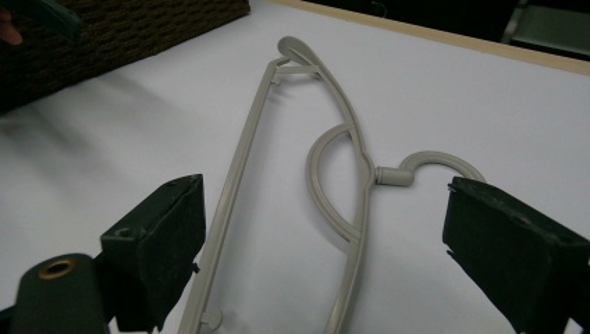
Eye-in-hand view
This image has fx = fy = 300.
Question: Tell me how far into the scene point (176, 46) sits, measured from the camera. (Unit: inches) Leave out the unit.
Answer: 16.9

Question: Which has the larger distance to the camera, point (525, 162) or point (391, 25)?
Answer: point (391, 25)

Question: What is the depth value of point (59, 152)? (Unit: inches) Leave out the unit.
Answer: 10.9

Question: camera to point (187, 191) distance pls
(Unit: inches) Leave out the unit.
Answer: 3.3

